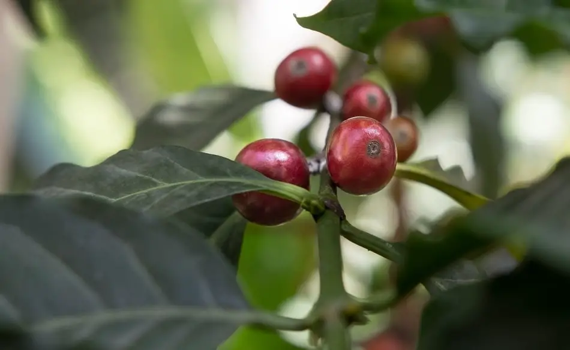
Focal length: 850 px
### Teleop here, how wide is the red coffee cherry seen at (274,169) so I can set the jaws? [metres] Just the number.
0.014

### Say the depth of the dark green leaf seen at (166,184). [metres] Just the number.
0.142

